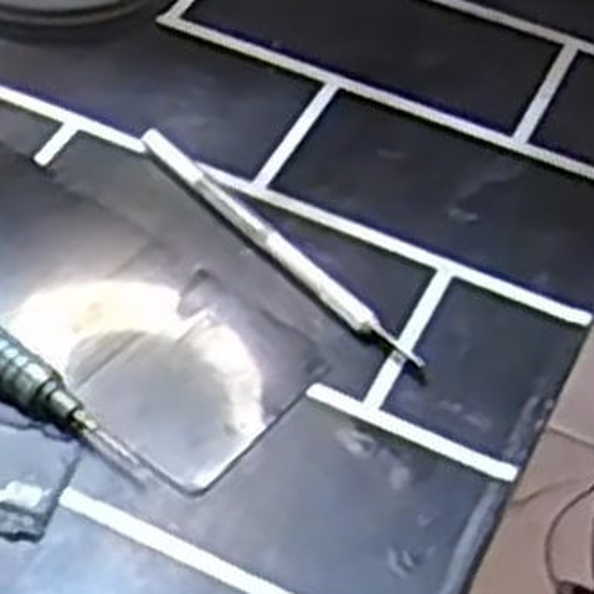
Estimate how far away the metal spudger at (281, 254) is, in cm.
49.6
